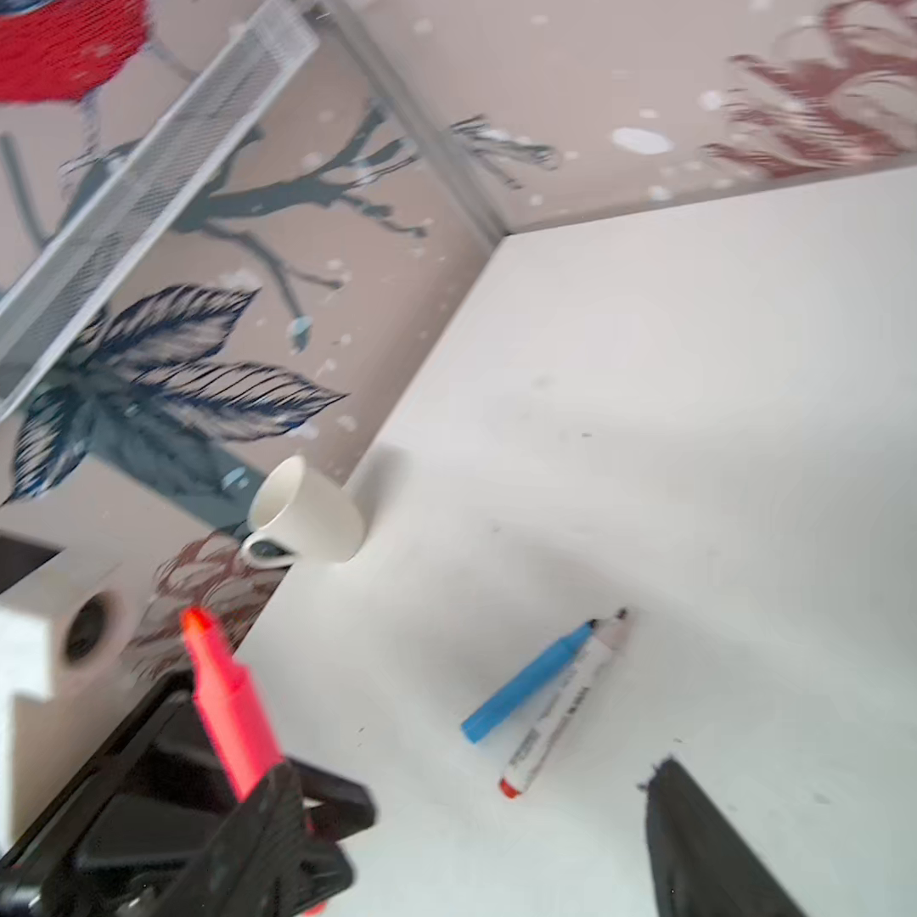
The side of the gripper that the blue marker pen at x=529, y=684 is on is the right.
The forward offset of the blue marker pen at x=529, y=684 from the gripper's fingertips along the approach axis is 222 millimeters.
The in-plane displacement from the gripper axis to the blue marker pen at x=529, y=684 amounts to 37 millimeters to the right and 209 millimeters down.
